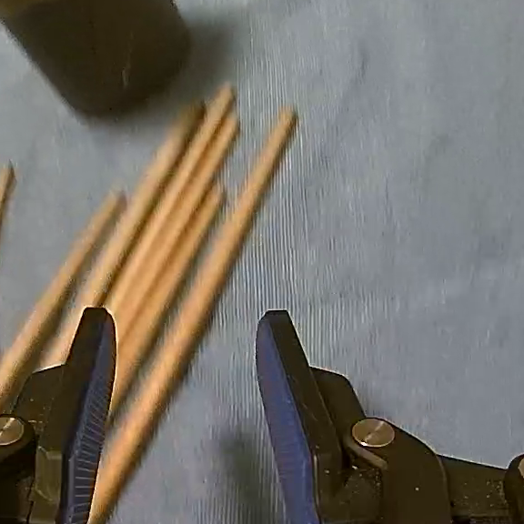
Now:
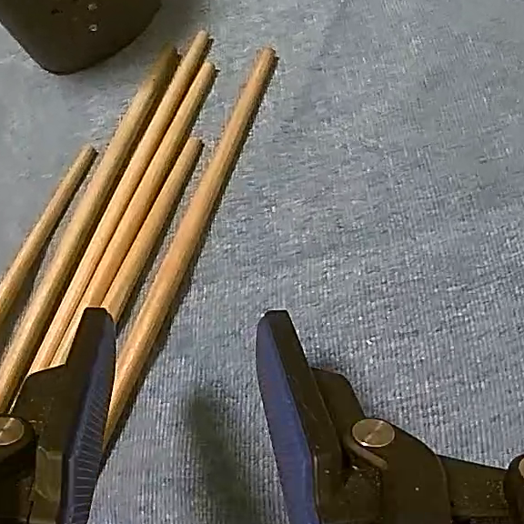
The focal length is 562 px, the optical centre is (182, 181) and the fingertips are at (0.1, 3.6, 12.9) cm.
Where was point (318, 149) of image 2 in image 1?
[333, 204]
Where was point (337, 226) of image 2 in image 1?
[349, 275]
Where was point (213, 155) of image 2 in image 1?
[236, 205]
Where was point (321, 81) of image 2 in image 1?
[337, 140]
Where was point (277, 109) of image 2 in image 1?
[296, 165]
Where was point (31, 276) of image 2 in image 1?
[59, 312]
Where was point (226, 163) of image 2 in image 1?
[248, 214]
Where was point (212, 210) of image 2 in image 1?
[234, 258]
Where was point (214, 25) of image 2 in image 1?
[239, 82]
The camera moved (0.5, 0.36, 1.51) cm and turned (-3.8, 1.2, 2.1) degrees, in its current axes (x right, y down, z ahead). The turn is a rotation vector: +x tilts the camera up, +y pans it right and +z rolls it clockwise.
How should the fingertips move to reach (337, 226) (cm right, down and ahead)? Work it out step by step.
Match in image 1: (349, 275)
Lens distortion: small
With the camera's turn undone = (349, 275) rotated by (3.8, -1.2, -2.1) degrees = (338, 231)
Parallax in y = 231 − 226 = 5 px, too small to triangulate
Estimated depth ≈ 16.3 cm
Right of the camera = (x − centre x) × depth / focal length = (337 − 182) × 16.3 / 562 = 4.5 cm
Down from the camera = (y − centre y) × depth / focal length = (226 − 181) × 16.3 / 562 = 1.3 cm
Offset = (right, down, depth) − fingertips = (4.5, 1.3, 16.3) − (0.1, 3.6, 12.9) = (4.4, -2.3, 3.4) cm
Would closing now pinch that exact spot? no
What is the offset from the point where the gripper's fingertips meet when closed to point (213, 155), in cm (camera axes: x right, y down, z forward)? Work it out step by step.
Match in image 1: (236, 205)
Lens distortion: small
With the camera's turn undone = (236, 205) rotated by (3.8, -1.2, -2.1) degrees = (224, 166)
Parallax in x = 224 − 213 = 11 px
Pixels from centre = 224 − 182 = 42 px
Depth = (focal length × move right − pixels from centre × move ahead) / parallax = (562 × 0.5 − 42 × 1.51) / 11 = (281 − 63.42) / 11 = 217.58 / 11 = 19.8 cm
Right of the camera = (x − centre x) × depth / focal length = (213 − 182) × 19.8 / 562 = 1.1 cm
Down from the camera = (y − centre y) × depth / focal length = (155 − 181) × 19.8 / 562 = -0.9 cm
Offset = (right, down, depth) − fingertips = (1.1, -0.9, 19.8) − (0.1, 3.6, 12.9) = (1.0, -4.5, 6.9) cm
Would closing now pinch that exact spot? no
